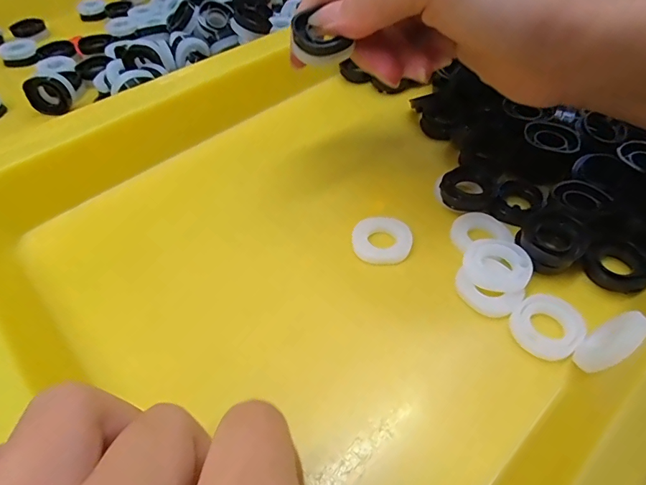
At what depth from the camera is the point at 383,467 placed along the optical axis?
0.576ft

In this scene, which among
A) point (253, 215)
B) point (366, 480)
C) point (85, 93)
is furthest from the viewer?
point (85, 93)

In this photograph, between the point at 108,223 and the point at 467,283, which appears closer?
the point at 467,283

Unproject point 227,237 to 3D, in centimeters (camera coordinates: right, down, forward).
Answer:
(-5.0, -0.3, 22.8)

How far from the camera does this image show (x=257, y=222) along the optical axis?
0.23 meters

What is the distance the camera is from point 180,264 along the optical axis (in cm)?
21.7

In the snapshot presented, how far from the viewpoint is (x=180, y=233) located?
22.1 centimetres

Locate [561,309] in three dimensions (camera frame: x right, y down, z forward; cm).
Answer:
(9.2, 2.6, 16.8)

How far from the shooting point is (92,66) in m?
0.31

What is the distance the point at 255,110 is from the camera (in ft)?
0.79

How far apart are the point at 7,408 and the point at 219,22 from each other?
27.8 centimetres

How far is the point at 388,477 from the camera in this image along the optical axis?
0.569 feet

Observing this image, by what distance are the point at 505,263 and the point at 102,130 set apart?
0.657ft

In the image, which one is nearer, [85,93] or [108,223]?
[108,223]

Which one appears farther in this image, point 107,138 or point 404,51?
point 107,138

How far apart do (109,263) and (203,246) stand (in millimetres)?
44

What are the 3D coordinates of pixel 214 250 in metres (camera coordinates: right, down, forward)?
(-0.056, 0.004, 0.224)

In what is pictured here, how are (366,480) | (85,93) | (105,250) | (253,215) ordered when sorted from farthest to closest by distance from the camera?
(85,93) > (253,215) > (105,250) > (366,480)

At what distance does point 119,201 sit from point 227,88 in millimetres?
83

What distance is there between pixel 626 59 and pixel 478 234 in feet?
0.28

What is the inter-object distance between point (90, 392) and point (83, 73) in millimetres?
274

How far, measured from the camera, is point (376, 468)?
17.5 centimetres

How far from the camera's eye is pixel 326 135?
0.24 metres
